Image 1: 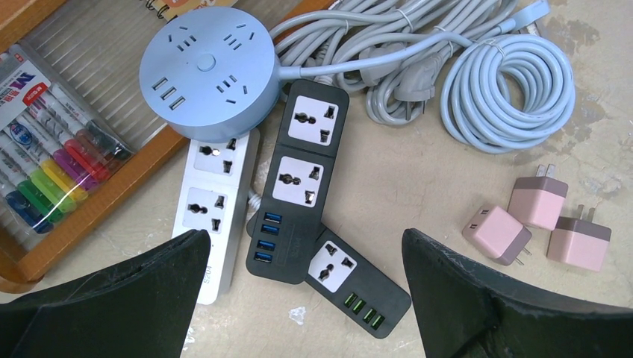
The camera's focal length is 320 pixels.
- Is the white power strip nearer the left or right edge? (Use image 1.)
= left
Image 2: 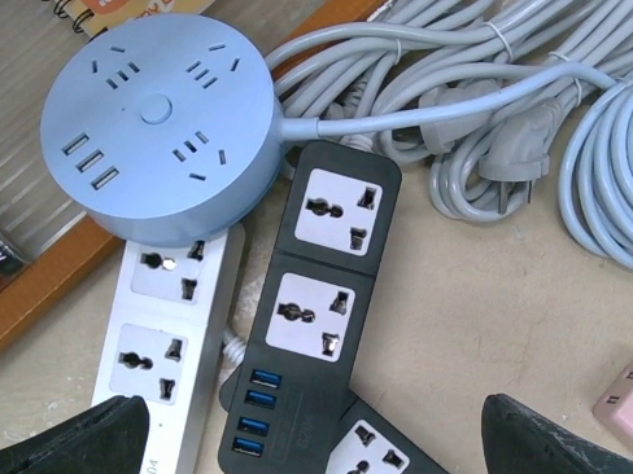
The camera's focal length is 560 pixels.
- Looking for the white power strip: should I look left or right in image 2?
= left
